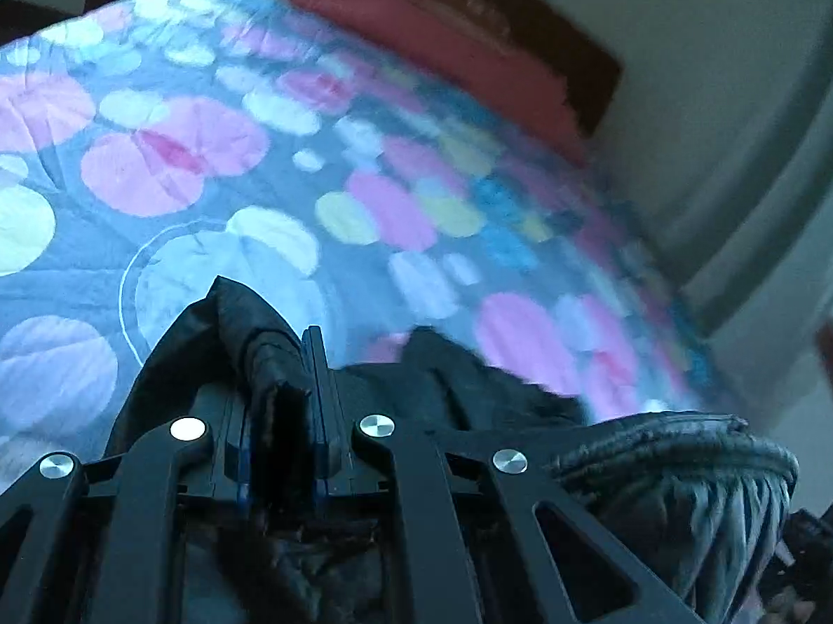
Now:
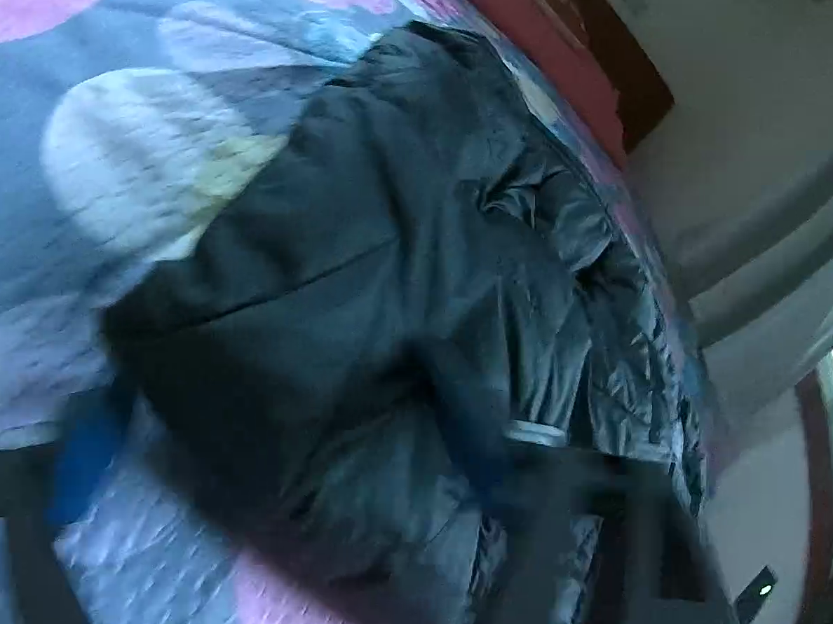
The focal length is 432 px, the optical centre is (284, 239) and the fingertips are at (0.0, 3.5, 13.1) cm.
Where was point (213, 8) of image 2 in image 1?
[35, 324]
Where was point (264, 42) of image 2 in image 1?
[88, 342]
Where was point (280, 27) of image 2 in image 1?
[107, 303]
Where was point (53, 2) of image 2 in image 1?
out of view
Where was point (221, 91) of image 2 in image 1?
[51, 436]
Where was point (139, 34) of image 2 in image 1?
out of view
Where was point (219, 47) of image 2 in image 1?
[43, 378]
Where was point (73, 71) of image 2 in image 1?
out of view
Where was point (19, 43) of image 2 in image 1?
out of view
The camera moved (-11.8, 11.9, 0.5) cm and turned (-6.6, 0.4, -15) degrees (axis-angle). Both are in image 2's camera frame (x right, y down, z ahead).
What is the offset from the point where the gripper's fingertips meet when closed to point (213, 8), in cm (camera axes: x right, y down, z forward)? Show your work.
Match in image 1: (35, 324)
Lens distortion: too large to triangulate
Depth by eye ≈ 23.0 cm
Right of the camera ≈ -4.3 cm
Down from the camera ≈ -13.9 cm
Offset = (right, down, depth) - fingertips = (-4.3, -13.9, 23.0) - (0.0, 3.5, 13.1) = (-4.3, -17.4, 9.9) cm
Between the fingers? no
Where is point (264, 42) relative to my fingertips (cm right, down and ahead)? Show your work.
Match in image 1: (88, 342)
Lens distortion: too large to triangulate
Depth by eye ≈ 23.8 cm
Right of the camera ≈ -1.2 cm
Down from the camera ≈ -11.8 cm
Offset = (right, down, depth) - fingertips = (-1.2, -11.8, 23.8) - (0.0, 3.5, 13.1) = (-1.2, -15.3, 10.7) cm
Between the fingers? no
